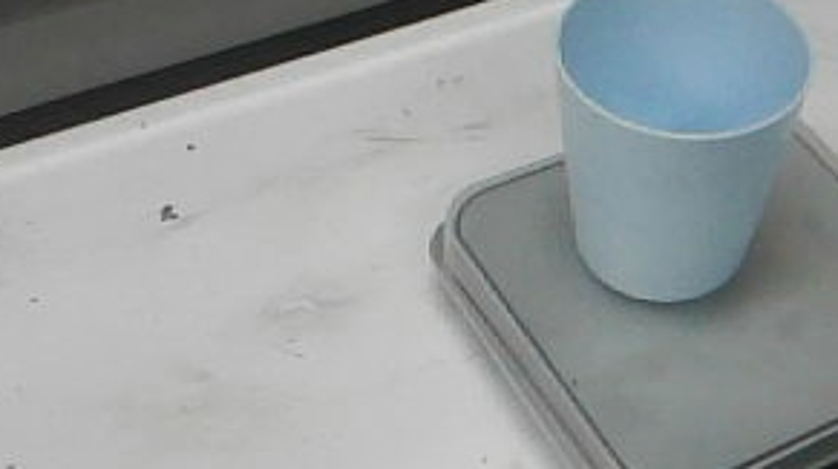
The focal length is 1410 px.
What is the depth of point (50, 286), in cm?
49.2
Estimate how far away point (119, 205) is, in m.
0.519
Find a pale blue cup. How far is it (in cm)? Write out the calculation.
Location: (686, 67)
Edges: (562, 136), (787, 136)
Size in the image = 787 - 562 = 225 px
Actual size: about 6.5 cm
Distance from the camera = focal length * actual size / size in the image = 1410 * 6.5 / 225 = 40.7 cm
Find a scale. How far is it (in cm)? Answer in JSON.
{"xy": [793, 435], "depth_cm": 42.8}
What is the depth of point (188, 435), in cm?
45.6
